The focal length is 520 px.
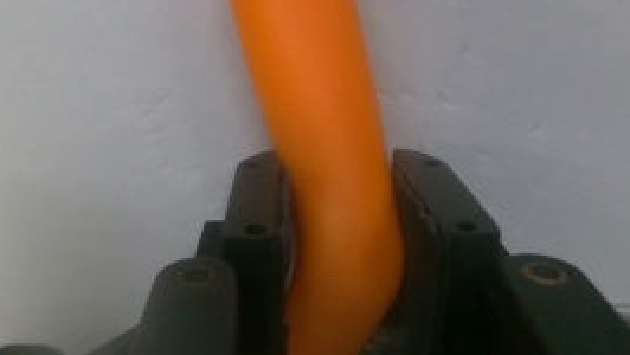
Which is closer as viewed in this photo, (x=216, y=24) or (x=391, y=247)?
(x=391, y=247)

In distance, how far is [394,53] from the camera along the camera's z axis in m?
0.116

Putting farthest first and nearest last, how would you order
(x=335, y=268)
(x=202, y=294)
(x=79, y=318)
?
(x=79, y=318)
(x=335, y=268)
(x=202, y=294)

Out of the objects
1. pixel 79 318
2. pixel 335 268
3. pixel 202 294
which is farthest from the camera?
pixel 79 318

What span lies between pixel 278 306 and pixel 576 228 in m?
0.071

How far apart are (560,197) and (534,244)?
12 millimetres

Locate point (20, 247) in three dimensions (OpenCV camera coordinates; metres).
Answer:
(-0.064, 0.015, 0.109)

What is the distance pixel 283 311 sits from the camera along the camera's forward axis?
72 mm

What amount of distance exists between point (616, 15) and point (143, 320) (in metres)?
0.118

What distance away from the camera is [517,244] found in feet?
0.357

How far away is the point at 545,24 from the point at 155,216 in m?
0.097

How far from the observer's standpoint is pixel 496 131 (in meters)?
0.113

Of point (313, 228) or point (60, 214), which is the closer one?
point (313, 228)

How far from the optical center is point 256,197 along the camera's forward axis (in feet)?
0.257

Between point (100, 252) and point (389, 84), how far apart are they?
0.073 metres

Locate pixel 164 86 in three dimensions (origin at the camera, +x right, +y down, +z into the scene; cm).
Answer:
(-3.4, -2.1, 11.4)

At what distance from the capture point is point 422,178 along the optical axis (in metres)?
0.085

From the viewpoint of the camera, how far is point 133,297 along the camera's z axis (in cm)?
10.7

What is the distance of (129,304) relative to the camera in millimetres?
107

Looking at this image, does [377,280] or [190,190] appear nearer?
[377,280]

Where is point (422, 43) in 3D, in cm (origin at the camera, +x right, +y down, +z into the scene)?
(2.4, -3.0, 11.6)

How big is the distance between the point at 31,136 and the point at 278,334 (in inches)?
3.05

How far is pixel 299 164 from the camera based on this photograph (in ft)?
0.280
